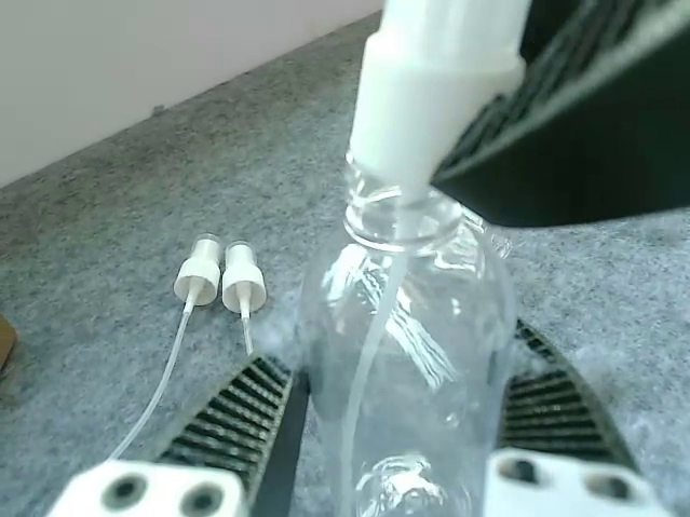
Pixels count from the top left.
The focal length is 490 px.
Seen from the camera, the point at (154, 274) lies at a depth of 11.6 inches.
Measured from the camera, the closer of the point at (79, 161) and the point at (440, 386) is the point at (440, 386).
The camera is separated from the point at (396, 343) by 3.4 inches.
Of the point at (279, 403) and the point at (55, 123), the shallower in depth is the point at (279, 403).
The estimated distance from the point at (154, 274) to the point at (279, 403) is 8.9 inches.
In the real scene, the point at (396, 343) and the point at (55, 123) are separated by 16.7 inches, point to point.
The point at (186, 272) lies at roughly 10.2 inches from the camera.
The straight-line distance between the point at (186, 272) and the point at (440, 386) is 7.8 inches.
